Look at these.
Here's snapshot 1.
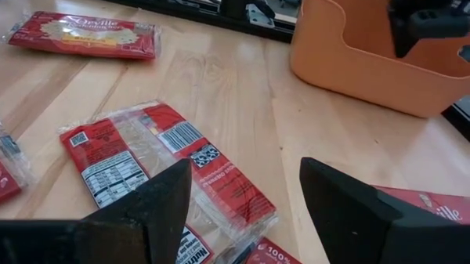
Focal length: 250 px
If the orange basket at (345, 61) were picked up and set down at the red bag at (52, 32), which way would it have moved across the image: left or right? Left
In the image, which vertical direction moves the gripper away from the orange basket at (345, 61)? Down
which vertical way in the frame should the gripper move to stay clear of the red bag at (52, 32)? Down
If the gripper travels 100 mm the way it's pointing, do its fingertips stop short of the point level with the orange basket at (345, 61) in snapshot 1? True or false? True
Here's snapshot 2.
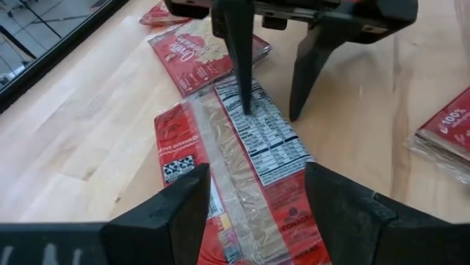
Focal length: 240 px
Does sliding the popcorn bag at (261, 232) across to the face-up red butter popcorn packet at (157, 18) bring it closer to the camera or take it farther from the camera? Farther
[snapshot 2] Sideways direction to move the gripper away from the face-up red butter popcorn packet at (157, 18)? Right
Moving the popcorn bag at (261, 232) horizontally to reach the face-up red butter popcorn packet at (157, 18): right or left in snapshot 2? Left
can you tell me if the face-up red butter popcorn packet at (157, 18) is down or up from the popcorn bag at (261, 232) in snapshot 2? Up
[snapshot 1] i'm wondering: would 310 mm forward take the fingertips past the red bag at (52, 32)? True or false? True
